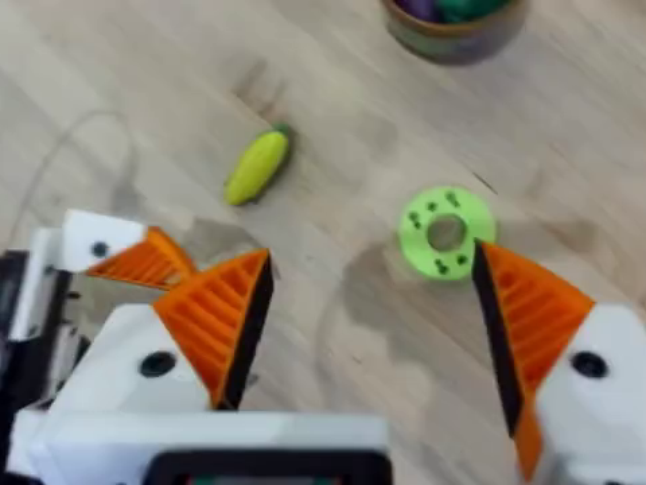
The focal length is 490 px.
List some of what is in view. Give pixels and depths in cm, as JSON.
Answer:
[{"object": "bucket", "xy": [452, 33], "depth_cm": 38.4}]

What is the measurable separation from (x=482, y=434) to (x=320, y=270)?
0.725ft

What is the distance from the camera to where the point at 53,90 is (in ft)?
1.772

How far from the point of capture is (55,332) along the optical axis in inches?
14.22

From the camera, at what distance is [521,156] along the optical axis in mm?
455

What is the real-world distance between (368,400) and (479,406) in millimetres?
107

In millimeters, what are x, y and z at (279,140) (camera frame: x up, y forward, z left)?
(97, 470, 41)

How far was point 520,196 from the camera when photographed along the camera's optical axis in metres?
0.456

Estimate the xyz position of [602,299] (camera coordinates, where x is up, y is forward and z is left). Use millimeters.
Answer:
(-54, 442, -260)

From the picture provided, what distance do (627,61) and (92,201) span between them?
0.549 m

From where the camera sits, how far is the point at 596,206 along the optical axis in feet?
1.455

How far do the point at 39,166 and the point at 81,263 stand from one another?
0.889 feet

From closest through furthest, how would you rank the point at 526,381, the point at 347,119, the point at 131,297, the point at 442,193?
the point at 526,381 < the point at 442,193 < the point at 347,119 < the point at 131,297

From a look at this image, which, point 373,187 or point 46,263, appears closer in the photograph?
point 46,263

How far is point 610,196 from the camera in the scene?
0.441 m

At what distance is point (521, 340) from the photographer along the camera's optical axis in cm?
12.8

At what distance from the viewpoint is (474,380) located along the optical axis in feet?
1.522

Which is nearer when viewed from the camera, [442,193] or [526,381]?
[526,381]
